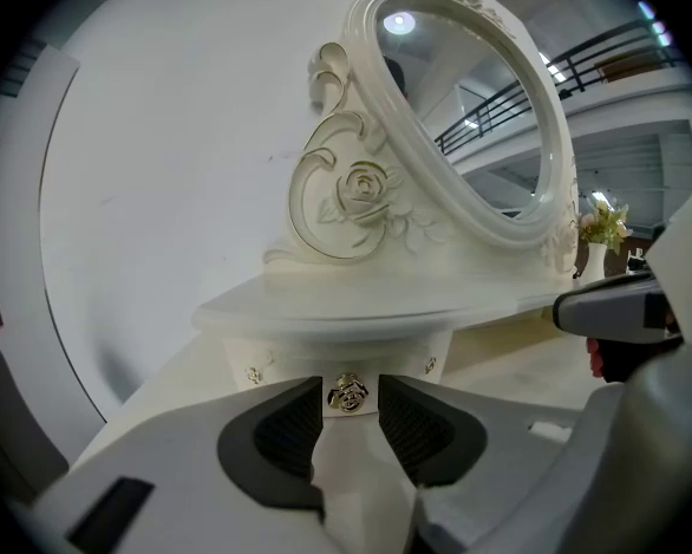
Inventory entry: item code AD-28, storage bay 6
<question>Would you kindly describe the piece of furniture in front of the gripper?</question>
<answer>It is an ornate dressing table with carved decoration, standing against a wall.</answer>
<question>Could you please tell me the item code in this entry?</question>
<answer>AD-28</answer>
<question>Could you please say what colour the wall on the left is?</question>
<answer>The wall on the left is white.</answer>
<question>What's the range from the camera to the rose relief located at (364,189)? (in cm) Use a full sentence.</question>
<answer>The distance between the camera and the rose relief located at (364,189) comes out to 17.8 centimeters.</answer>
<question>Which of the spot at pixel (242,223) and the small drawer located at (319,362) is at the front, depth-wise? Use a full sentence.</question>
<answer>For the spot at pixel (242,223) versus the small drawer located at (319,362), closer to the camera is the small drawer located at (319,362).</answer>
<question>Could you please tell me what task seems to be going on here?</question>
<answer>The gripper seems to be reaching for a knob, perhaps to pull something open.</answer>
